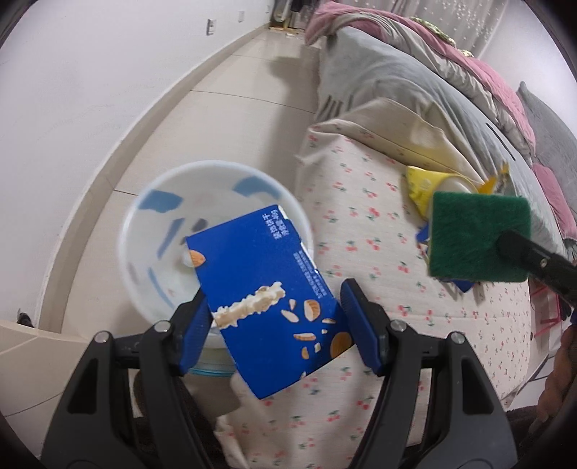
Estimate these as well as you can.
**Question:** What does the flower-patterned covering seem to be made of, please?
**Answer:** Fabric

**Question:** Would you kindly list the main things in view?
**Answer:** There is a blue packet with food pictures, a round white dish with blue patches, a green object, a yellow item, floral bedding and black grippers.

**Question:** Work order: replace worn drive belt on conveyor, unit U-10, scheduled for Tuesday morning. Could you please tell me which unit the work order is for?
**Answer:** Unit U-10

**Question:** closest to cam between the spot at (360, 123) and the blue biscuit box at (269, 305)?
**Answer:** The nearer one is the blue biscuit box at (269, 305).

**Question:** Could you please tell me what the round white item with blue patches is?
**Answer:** A plate or shallow bowl

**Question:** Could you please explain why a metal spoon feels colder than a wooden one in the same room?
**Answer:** Metal conducts heat away from your hand faster than wood does.

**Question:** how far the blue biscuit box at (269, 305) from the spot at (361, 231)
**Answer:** Best guess: 147 mm.

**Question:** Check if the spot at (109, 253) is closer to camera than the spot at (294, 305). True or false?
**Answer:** False.

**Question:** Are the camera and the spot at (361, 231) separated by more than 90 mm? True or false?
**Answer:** True.

